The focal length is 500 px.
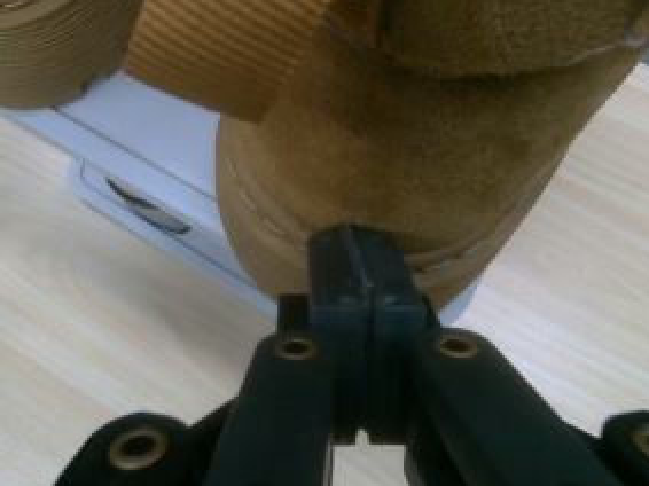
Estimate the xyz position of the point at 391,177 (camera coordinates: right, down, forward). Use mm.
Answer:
(15, -15, 115)

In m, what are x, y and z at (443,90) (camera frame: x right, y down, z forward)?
(0.022, -0.028, 0.092)

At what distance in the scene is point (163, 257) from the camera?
0.334m

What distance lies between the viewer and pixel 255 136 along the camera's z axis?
4.96 inches

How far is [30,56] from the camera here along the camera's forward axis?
146 mm

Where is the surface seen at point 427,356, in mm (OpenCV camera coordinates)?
(15, 16, 73)

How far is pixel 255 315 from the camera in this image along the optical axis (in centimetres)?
32.9

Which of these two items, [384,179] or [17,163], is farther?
[17,163]

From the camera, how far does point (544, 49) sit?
0.077m

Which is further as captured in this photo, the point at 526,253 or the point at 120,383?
the point at 526,253

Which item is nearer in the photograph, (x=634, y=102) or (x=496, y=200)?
(x=496, y=200)

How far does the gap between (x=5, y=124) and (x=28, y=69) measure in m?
0.249

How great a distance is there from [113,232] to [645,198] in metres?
0.378

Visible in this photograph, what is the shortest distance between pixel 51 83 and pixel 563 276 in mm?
326

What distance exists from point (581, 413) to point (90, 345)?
1.047ft

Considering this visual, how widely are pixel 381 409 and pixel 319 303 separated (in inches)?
0.81

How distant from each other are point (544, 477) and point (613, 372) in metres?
0.335

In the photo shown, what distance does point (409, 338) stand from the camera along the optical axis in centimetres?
8.0

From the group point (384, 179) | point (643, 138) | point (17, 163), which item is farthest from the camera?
point (643, 138)

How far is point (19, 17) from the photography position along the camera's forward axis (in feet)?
0.447

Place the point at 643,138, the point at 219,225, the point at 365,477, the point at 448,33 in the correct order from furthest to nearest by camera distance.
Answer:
the point at 643,138, the point at 365,477, the point at 219,225, the point at 448,33

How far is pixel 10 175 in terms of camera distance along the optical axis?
1.124 ft

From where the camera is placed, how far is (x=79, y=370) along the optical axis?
12.34 inches
